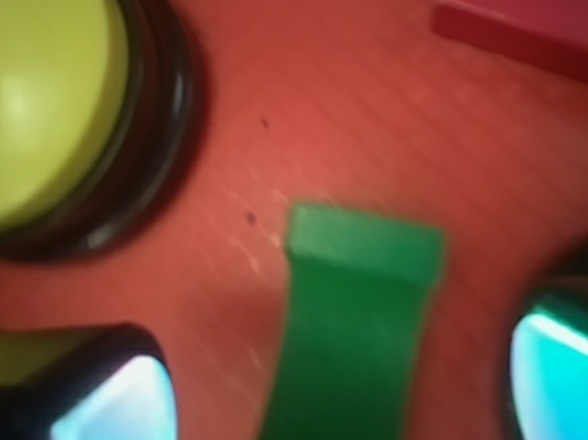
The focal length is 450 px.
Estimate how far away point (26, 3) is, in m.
0.096
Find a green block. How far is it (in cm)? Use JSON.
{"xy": [346, 355], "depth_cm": 9.8}
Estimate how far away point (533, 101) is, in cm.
11.4
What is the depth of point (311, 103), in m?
0.120
